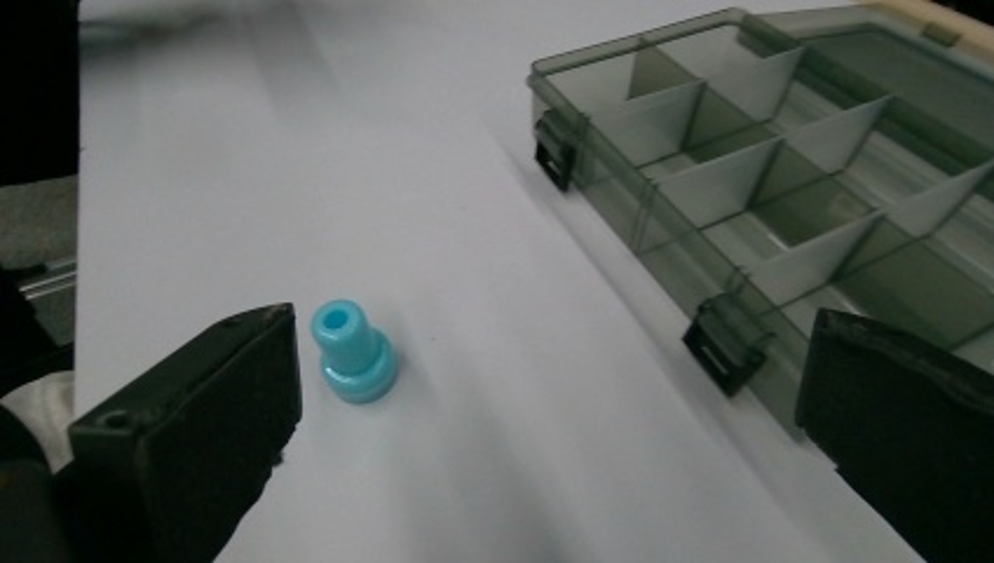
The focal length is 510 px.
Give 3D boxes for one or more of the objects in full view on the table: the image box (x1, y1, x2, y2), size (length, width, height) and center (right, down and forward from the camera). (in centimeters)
- blue plastic plug: [312, 300, 396, 403], [2.2, 2.2, 3.8], [-4.8, 2.7, 17.6] cm

